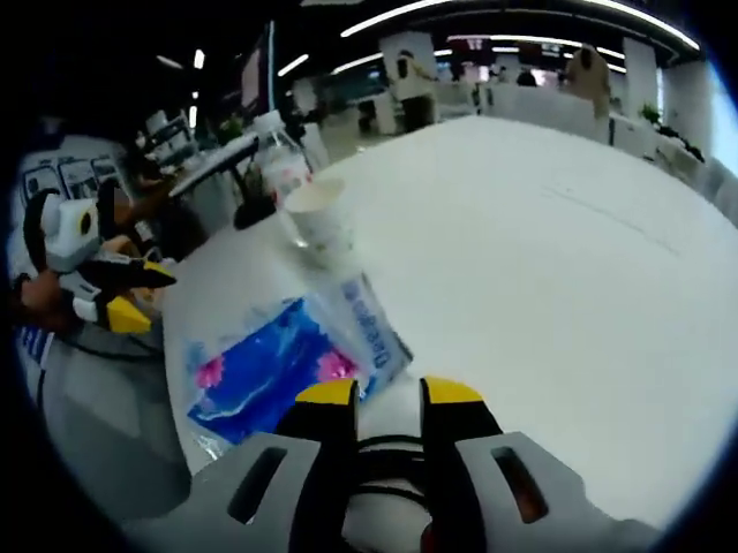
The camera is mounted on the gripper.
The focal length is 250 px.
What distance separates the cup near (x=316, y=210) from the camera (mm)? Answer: 205 mm
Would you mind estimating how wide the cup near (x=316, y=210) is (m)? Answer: 0.05 m
